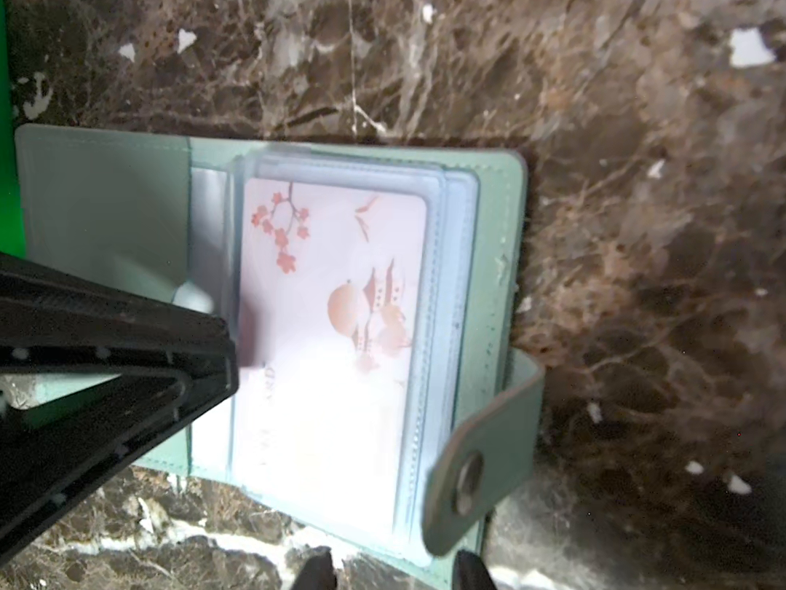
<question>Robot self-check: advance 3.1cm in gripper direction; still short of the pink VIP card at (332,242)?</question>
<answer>yep</answer>
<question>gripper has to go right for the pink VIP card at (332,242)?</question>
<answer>nope</answer>
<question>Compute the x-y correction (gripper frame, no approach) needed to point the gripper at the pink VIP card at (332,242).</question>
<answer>left by 1.3cm, then up by 4.1cm</answer>
